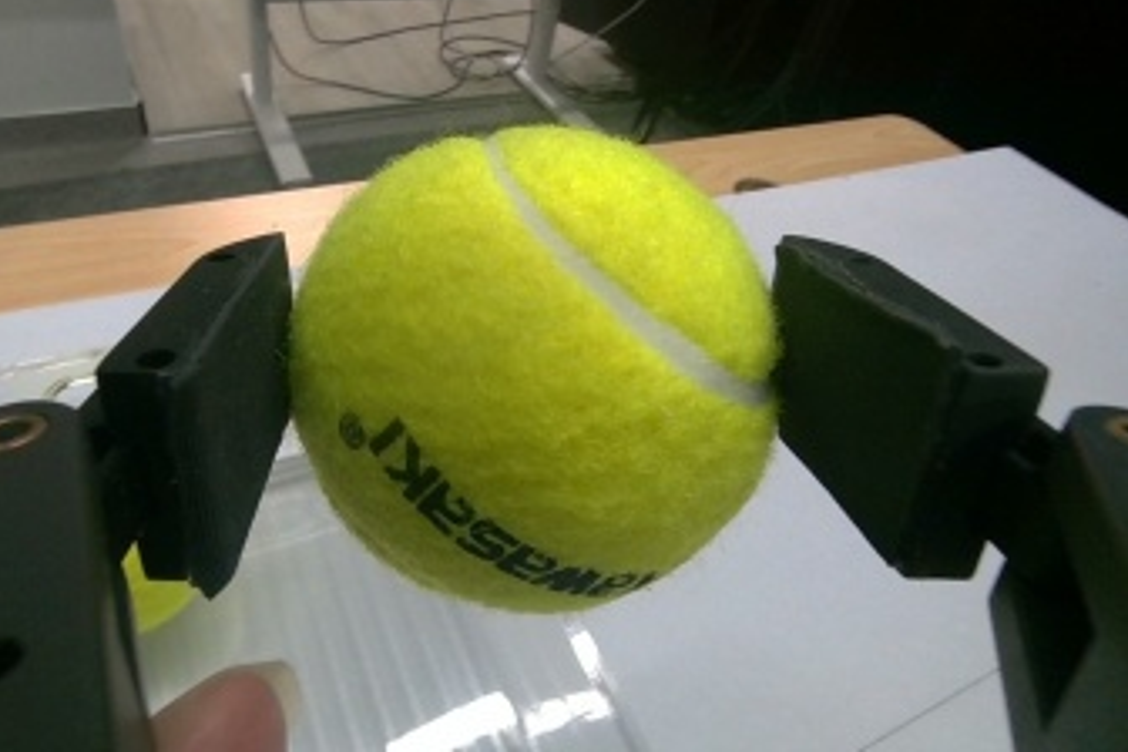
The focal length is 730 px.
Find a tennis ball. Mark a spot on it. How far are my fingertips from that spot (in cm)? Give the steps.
Where the fingertips would meet: at (514, 317), depth ≈ 10.8 cm
Tennis ball: at (535, 347), depth ≈ 8.3 cm
Forward = object depth − fingertip depth = 8.3 − 10.8 = -2.5 cm
Right of the fingertips ≈ 0.1 cm
Down from the fingertips ≈ 0.4 cm
Total distance = √(forward² + right² + down²) = √((-2.5)² + 0.1² + 0.4²) = 2.5 cm
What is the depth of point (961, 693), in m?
0.265
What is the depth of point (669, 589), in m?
0.276
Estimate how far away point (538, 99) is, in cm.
203.5
